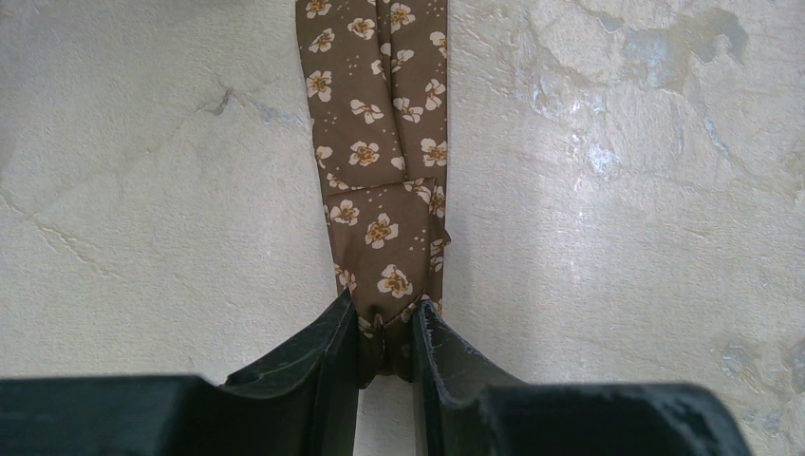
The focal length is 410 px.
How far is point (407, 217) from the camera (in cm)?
12.4
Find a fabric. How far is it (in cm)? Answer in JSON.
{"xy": [373, 42], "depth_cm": 15.1}
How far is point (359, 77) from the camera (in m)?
0.152
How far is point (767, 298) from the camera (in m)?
0.150
